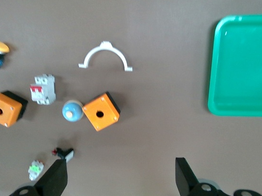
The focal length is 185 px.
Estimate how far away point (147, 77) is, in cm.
53.2
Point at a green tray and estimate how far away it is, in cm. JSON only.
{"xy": [251, 65], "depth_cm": 49.8}
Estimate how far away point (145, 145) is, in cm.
59.5
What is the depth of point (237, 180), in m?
0.60
